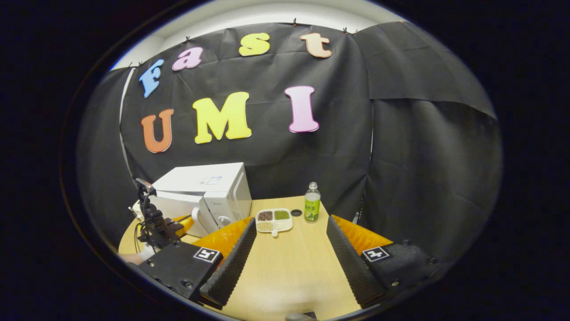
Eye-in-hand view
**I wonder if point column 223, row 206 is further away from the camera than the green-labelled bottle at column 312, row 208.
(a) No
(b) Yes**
a

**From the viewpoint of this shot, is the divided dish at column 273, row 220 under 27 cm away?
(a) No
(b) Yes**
a

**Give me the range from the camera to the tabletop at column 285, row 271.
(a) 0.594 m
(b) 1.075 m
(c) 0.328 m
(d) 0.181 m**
c

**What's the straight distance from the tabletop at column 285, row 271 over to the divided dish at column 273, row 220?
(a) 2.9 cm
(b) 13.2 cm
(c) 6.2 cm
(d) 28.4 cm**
d

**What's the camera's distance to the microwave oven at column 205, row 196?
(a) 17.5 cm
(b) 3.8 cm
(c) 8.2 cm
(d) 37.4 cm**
d

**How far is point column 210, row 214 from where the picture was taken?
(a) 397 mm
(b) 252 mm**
a

